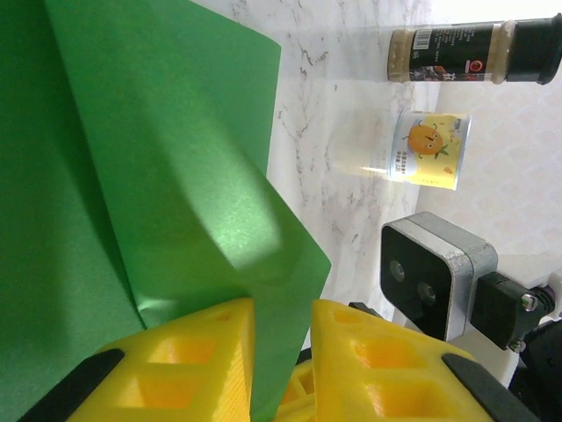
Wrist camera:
> Check the distance from my fingertips to the small cup @ (430, 149).
274 millimetres.
> Check the distance from my fingertips to the dark spice bottle @ (474, 51).
231 millimetres.
